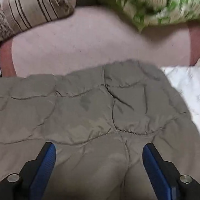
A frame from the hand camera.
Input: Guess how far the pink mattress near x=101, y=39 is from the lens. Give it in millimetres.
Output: 503 millimetres.
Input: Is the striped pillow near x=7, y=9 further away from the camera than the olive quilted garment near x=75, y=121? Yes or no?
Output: Yes.
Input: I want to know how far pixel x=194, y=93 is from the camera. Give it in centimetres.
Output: 37.8 centimetres.
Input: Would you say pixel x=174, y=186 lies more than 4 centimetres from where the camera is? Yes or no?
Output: Yes.
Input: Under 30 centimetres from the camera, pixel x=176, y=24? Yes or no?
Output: No.
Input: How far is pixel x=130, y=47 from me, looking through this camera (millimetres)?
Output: 502 millimetres.
